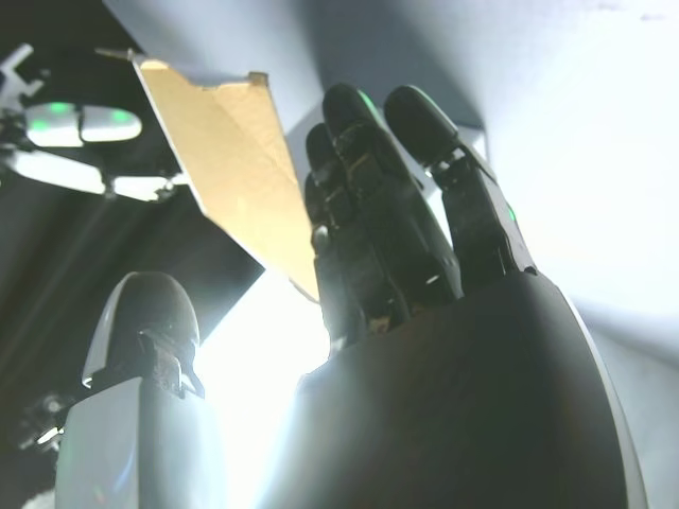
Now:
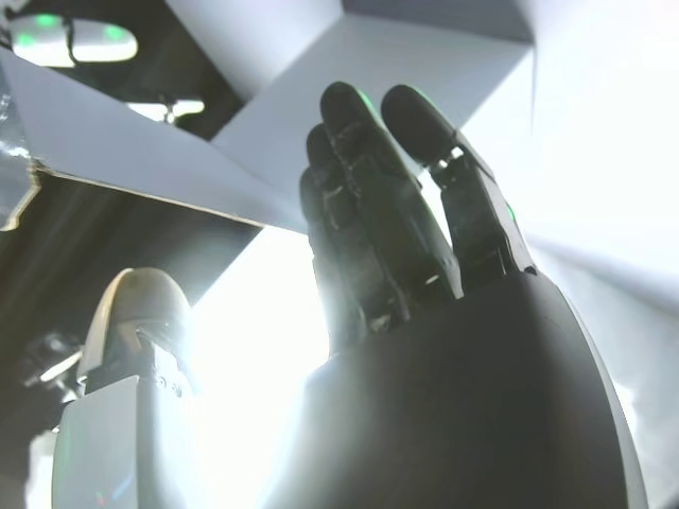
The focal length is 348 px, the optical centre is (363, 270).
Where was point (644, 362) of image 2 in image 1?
[619, 397]
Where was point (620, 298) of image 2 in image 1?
[593, 336]
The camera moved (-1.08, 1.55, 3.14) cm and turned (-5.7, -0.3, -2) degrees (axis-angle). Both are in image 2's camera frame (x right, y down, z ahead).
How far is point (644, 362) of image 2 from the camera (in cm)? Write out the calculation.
In image 1: (619, 397)
Lens distortion: small
Corrected for the turn = (619, 397) rotated by (5.7, 0.3, 2) degrees = (610, 368)
Parallax in x = 610 - 644 = -34 px
Pixels from centre = 610 - 363 = 247 px
Depth = (focal length × move right - pixels from centre × move ahead) / parallax = (348 × (-1.08) - 247 × 3.14) / (-34) = (-375.84 - 775.58) / (-34) = -1151.42 / (-34) = 33.9 cm
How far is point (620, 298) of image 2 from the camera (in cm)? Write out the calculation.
In image 1: (593, 336)
Lens distortion: small
Corrected for the turn = (593, 336) rotated by (5.7, 0.3, 2) degrees = (590, 309)
Parallax in x = 590 - 620 = -30 px
Pixels from centre = 590 - 363 = 227 px
Depth = (focal length × move right - pixels from centre × move ahead) / parallax = (348 × (-1.08) - 227 × 3.14) / (-30) = (-375.84 - 712.78) / (-30) = -1088.62 / (-30) = 36.3 cm
